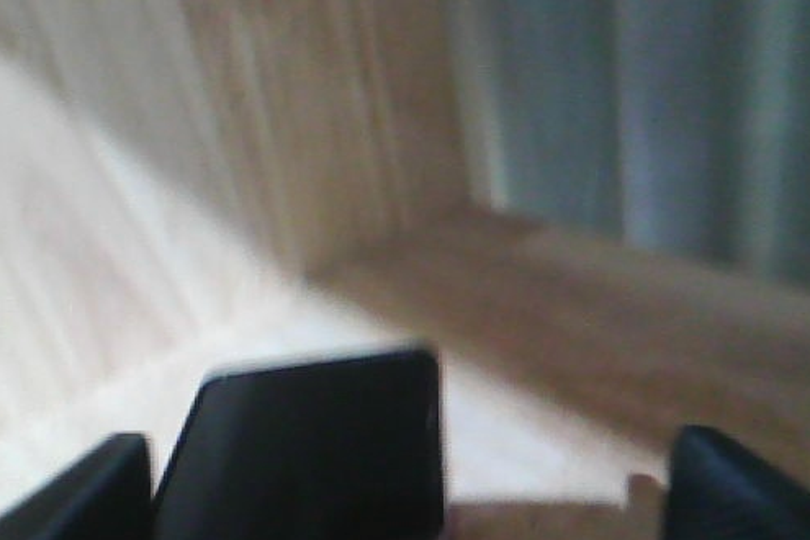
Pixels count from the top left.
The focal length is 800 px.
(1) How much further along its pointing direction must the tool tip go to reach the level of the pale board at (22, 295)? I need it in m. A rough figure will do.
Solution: 0.12m
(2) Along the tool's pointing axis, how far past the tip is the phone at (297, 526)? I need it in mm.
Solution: 57mm
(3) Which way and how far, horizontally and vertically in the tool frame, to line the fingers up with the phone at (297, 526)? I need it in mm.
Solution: Left by 27mm and down by 50mm
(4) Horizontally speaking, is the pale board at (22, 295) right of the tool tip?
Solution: No
